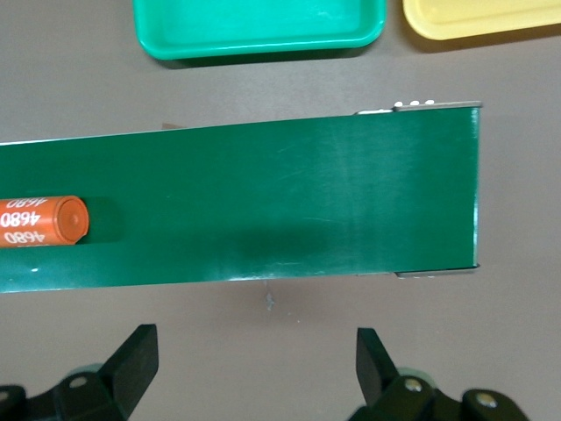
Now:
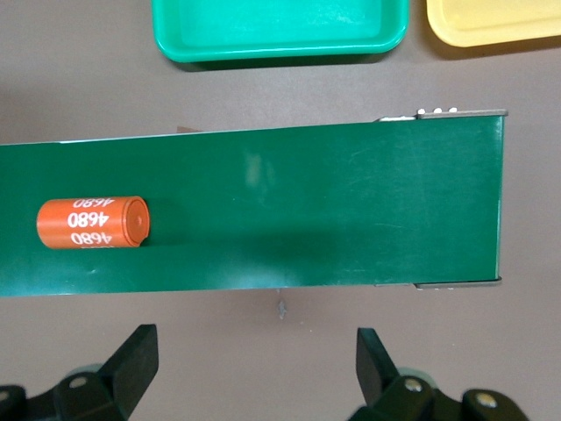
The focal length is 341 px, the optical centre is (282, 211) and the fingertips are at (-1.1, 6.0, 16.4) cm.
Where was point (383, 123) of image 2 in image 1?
[359, 116]
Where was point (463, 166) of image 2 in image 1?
[439, 157]
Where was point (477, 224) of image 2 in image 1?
[453, 213]
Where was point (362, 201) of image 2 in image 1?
[334, 194]
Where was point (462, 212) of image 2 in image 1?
[438, 202]
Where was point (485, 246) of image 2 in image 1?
[462, 234]
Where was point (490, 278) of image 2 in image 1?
[468, 266]
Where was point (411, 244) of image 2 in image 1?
[386, 235]
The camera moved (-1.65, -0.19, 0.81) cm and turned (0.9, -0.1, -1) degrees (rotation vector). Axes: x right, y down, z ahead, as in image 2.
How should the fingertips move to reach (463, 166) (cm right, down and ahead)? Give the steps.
In image 1: (439, 157)
Lens distortion: small
Without the rotation = (439, 157) rotated by (-0.9, 0.1, 1) degrees = (440, 165)
Shift in x = 440 − 463 = -23 px
Pixels from centre = 440 − 282 = 158 px
Depth = (focal length × move right − pixels from centre × move ahead) / shift = (341 × (-1.65) − 158 × 0.81) / (-23) = (-562.65 − 127.98) / (-23) = -690.63 / (-23) = 30.0 cm
Right of the camera ≈ 16.1 cm
Down from the camera ≈ -4.1 cm
From the fingertips = (right, down, depth) − fingertips = (16.1, -4.1, 30.0) − (-1.1, 6.0, 16.4) = (17.2, -10.1, 13.6) cm
Between the fingers? no
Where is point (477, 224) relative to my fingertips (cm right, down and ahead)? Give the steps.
In image 1: (453, 213)
Lens distortion: small
Without the rotation = (453, 213) rotated by (-0.9, 0.1, 1) degrees = (454, 221)
Shift in x = 454 − 477 = -23 px
Pixels from centre = 454 − 282 = 172 px
Depth = (focal length × move right − pixels from centre × move ahead) / shift = (341 × (-1.65) − 172 × 0.81) / (-23) = (-562.65 − 139.32) / (-23) = -701.97 / (-23) = 30.5 cm
Right of the camera ≈ 17.6 cm
Down from the camera ≈ 1.1 cm
From the fingertips = (right, down, depth) − fingertips = (17.6, 1.1, 30.5) − (-1.1, 6.0, 16.4) = (18.7, -4.9, 14.1) cm
Between the fingers? no
